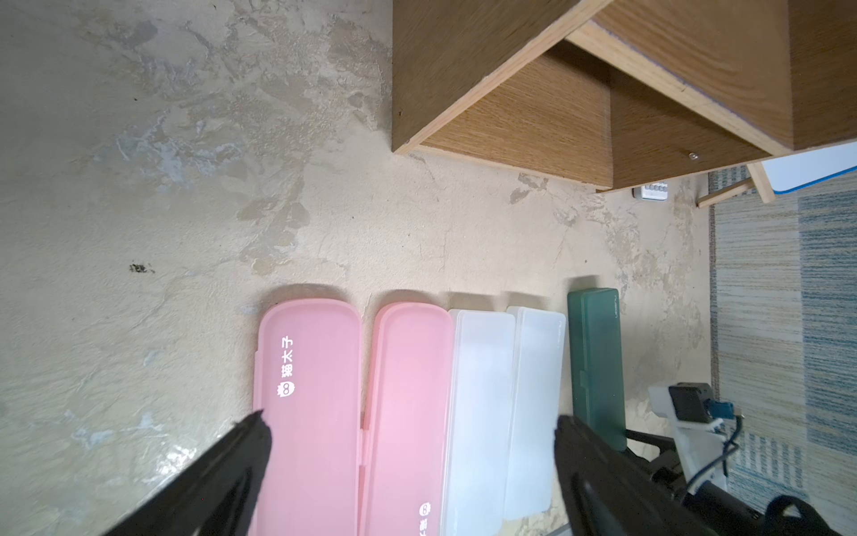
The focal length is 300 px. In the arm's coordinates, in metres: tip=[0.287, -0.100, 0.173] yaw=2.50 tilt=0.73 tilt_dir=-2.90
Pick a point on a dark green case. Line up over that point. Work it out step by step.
Dark green case: pixel (593, 304)
Spot straight below the gripper: (321, 349)
Gap right in the image ≈ 0.325 m
Gap up in the image ≈ 0.019 m
Image right, in the arm's axes = (cos(yaw), sin(yaw)) = (cos(2.50), sin(2.50)) = (-0.801, 0.598)
Image up, in the arm's axes = (-sin(yaw), cos(yaw)) = (-0.598, -0.801)
Move = gap right * image right + gap up * image up = 0.325 * (-0.801, 0.598) + 0.019 * (-0.598, -0.801) = (-0.272, 0.179) m
Target = tip + move = (0.287, -0.100) + (-0.272, 0.179) = (0.015, 0.079) m
Length of the move = sqrt((-0.272)^2 + 0.179^2) = 0.326 m
Lined up before moving (within 0.02 m)? 0.326 >= 0.02, so no
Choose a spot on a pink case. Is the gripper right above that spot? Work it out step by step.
Pink case: pixel (415, 330)
Spot straight below the gripper: (321, 349)
Gap right in the image ≈ 0.082 m
Gap up in the image ≈ 0.006 m
Image right, in the arm's axes = (cos(yaw), sin(yaw)) = (cos(2.50), sin(2.50)) = (-0.801, 0.598)
Image up, in the arm's axes = (-sin(yaw), cos(yaw)) = (-0.598, -0.801)
Move = gap right * image right + gap up * image up = 0.082 * (-0.801, 0.598) + 0.006 * (-0.598, -0.801) = (-0.069, 0.044) m
Target = tip + move = (0.287, -0.100) + (-0.069, 0.044) = (0.218, -0.056) m
Length of the move = sqrt((-0.069)^2 + 0.044^2) = 0.082 m
Lined up (within 0.02 m)? 0.082 >= 0.02, so no
